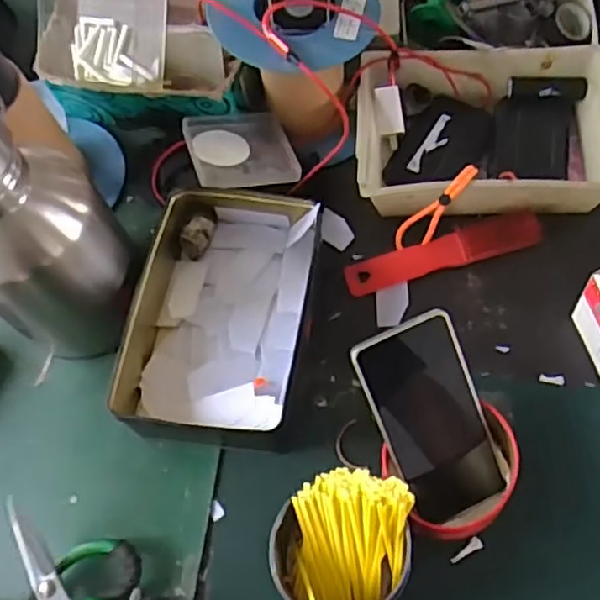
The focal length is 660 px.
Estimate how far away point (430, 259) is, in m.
0.620
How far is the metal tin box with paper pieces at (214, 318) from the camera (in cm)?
57.4
